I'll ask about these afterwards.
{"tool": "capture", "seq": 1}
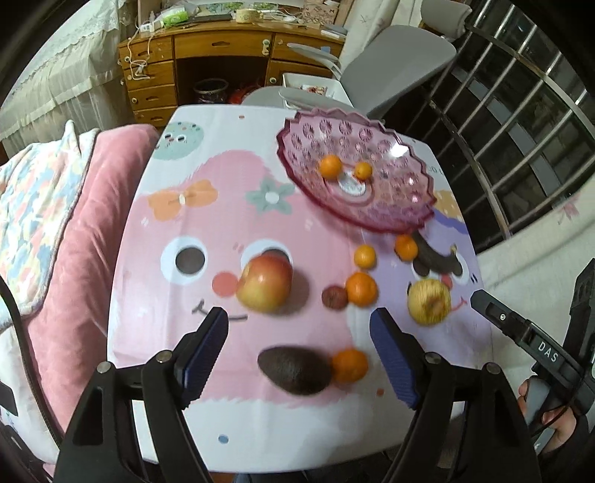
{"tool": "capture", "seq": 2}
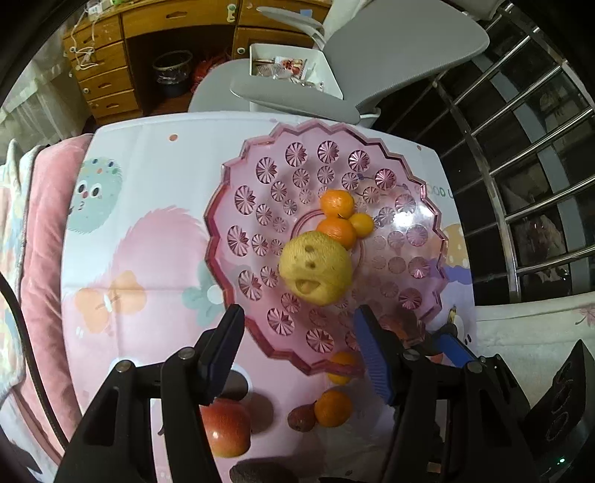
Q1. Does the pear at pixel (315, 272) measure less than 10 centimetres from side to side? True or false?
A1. True

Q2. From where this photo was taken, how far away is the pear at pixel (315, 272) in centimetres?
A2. 19.4

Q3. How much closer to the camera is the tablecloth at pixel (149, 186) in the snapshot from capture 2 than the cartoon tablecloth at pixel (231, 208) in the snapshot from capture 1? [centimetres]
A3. 8.4

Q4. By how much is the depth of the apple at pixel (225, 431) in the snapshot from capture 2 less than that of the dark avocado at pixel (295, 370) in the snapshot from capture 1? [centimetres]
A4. 6.1

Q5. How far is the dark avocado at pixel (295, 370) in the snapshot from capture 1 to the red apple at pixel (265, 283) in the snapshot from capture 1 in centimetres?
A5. 9.4

